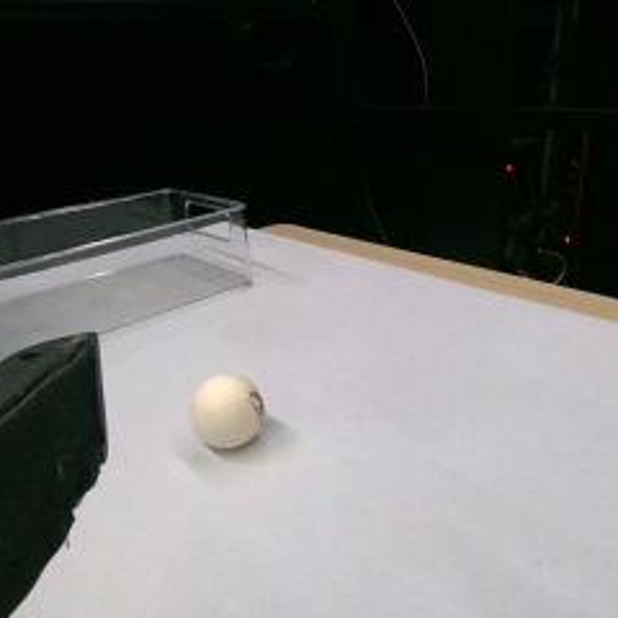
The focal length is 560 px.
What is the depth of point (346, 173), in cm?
128.6
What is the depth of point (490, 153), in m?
1.296
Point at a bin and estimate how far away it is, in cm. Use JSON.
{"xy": [78, 266], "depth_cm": 42.2}
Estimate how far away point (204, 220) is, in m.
0.474
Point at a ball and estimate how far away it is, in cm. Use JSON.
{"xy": [227, 410], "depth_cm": 28.7}
